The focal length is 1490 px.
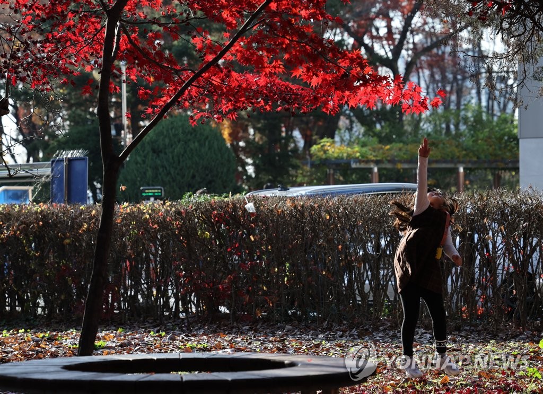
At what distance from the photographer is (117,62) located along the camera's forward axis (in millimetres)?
70312

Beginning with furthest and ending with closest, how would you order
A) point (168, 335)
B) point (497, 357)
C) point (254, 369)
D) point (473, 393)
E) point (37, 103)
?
point (37, 103)
point (168, 335)
point (497, 357)
point (473, 393)
point (254, 369)

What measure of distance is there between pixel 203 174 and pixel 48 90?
163 feet

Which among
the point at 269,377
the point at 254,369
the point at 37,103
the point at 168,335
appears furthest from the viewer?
the point at 37,103

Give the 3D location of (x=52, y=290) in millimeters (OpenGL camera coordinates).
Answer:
(-3252, -1384, -22156)

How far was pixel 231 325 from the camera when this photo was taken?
20047 millimetres

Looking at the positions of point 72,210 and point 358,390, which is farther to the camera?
point 72,210

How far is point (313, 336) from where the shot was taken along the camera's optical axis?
18328 millimetres

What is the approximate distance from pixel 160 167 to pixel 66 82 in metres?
49.9

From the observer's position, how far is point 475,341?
55.9 feet

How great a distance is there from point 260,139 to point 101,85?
216 feet

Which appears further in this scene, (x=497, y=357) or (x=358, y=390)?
(x=497, y=357)

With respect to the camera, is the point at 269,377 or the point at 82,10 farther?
the point at 82,10

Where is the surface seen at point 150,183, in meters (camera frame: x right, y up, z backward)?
(-5.36, 0.59, -66.44)

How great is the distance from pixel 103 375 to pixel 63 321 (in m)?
14.6

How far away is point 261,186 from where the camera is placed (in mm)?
76062

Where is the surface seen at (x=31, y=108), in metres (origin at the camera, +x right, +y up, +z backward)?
(-2.76, 1.02, -17.12)

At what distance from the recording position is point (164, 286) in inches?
826

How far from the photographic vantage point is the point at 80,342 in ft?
42.0

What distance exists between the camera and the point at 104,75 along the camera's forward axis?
13.4 meters

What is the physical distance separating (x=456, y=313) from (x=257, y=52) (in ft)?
15.7

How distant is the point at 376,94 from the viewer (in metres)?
14.4

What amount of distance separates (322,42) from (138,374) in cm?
652
